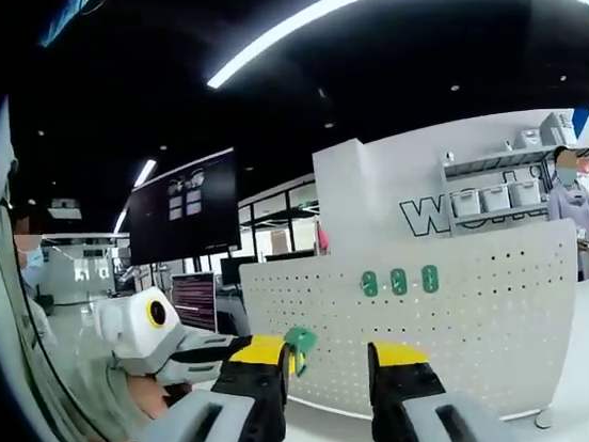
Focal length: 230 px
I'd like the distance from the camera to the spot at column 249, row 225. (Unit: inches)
It's roughly 199.9 inches from the lens.
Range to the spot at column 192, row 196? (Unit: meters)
It's 0.759 meters away.
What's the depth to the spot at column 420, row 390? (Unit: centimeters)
The camera is 5.2 centimeters from the spot at column 420, row 390.
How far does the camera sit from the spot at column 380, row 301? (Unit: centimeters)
Around 33.6 centimeters.
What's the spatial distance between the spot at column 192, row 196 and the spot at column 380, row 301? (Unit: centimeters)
roughly 69.9 centimeters
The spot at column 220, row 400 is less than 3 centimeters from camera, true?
no
